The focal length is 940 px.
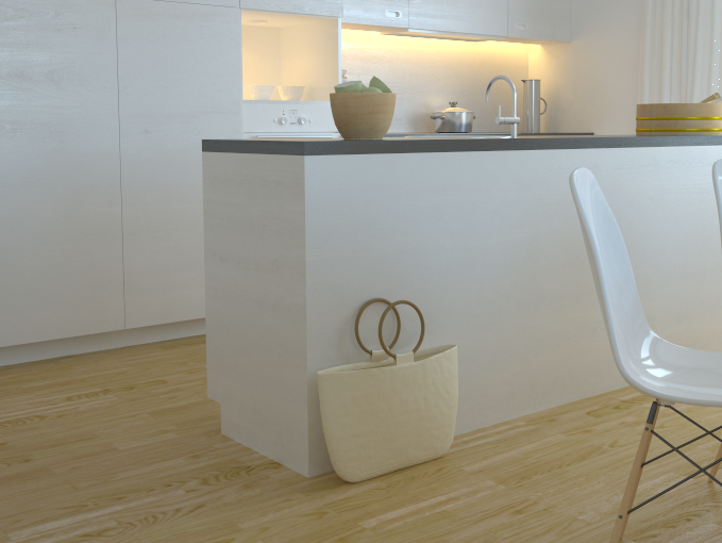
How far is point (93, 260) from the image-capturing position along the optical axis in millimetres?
4144

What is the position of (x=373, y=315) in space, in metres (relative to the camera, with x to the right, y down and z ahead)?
(0.04, 0.13, 2.80)

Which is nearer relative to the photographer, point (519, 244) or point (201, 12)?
point (519, 244)

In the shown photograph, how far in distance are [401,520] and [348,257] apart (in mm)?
742

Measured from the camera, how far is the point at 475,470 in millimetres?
2751

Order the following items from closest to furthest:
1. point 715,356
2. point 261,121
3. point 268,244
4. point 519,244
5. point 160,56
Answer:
point 715,356
point 268,244
point 519,244
point 160,56
point 261,121

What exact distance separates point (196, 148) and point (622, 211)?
6.52 feet

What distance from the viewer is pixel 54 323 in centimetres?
408

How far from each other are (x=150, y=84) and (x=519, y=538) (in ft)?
8.98

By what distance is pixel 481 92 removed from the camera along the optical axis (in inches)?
244

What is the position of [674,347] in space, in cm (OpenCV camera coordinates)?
(73, 18, 215)

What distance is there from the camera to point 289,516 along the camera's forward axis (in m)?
2.46

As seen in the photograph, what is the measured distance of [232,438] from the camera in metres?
3.07

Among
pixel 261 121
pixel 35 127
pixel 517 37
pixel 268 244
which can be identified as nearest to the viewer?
pixel 268 244

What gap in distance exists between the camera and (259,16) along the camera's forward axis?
4.68 m

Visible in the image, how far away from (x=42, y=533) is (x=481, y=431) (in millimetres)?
1359

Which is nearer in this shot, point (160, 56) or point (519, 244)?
point (519, 244)

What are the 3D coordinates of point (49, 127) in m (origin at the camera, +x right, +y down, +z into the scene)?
(-1.29, -0.60, 3.96)

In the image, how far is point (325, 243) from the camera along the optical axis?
2665 mm

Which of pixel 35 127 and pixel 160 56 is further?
pixel 160 56

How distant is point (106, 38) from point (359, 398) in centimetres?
224

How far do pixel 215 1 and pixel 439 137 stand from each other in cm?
168

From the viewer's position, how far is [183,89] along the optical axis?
4.29 metres
